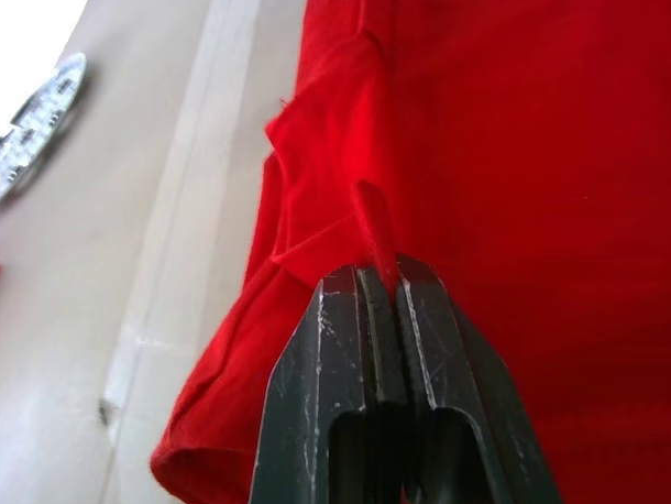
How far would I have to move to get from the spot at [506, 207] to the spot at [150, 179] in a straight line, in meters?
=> Approximately 0.212 meters
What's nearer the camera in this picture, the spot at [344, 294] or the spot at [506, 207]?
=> The spot at [344, 294]
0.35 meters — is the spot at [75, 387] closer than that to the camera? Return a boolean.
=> True
